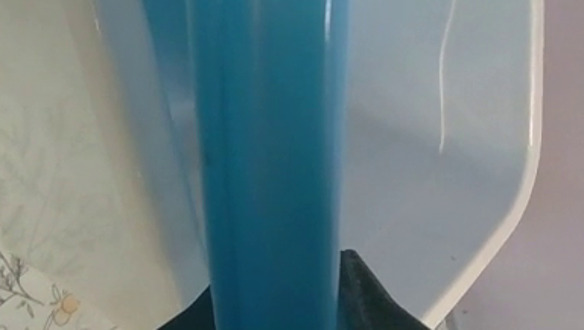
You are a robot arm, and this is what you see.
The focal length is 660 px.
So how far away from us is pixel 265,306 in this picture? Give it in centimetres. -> 7.5 centimetres
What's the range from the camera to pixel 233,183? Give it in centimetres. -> 6.8 centimetres
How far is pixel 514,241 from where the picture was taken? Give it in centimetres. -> 60.8 centimetres
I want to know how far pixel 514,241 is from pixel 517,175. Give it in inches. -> 12.4 inches
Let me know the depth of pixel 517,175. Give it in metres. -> 0.317 metres
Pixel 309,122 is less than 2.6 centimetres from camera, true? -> no
